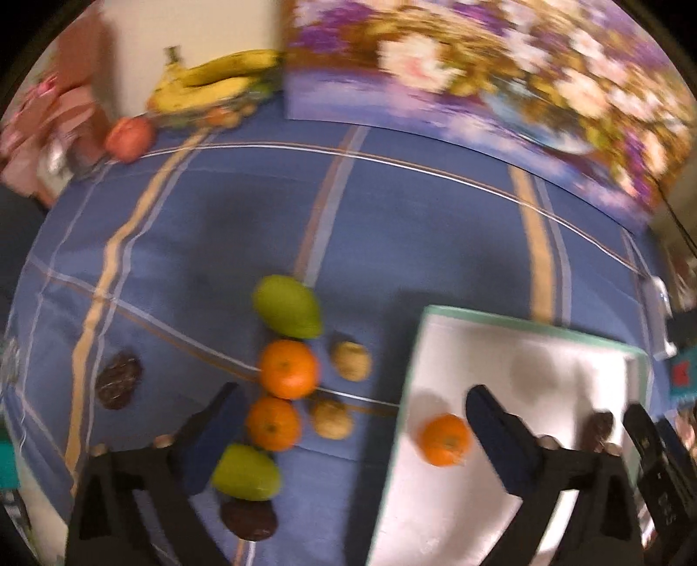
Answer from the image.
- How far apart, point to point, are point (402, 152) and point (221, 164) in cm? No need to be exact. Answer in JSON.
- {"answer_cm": 20}
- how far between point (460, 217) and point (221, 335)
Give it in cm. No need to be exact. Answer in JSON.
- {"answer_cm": 23}
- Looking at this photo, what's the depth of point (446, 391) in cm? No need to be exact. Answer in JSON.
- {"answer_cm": 17}
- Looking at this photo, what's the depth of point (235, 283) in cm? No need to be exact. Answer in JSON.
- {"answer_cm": 20}
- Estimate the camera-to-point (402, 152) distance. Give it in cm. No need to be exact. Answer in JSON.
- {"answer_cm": 25}
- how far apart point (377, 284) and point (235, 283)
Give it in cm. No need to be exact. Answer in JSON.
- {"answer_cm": 11}
